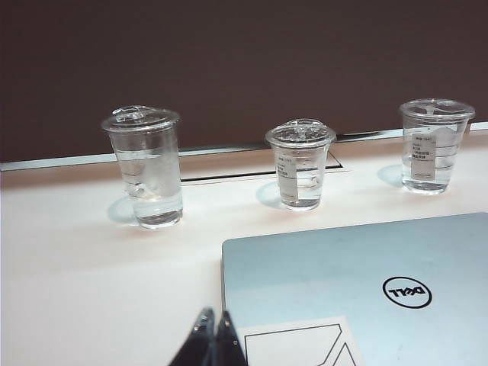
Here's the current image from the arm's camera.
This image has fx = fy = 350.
> lateral offset of the coffee cup at 299,163 from the gripper fingers in millimetres?
Right by 70 mm
> Need to know: does aligning with the closed silver laptop at 358,275 require a leftward move of the jaws?
No
> How far ahead along the tool axis is the closed silver laptop at 358,275 from the TCP in millimetres?
189 mm
> Would the coffee cup at 299,163 remain out ahead of the end effector after it moves 500 mm forward?
No
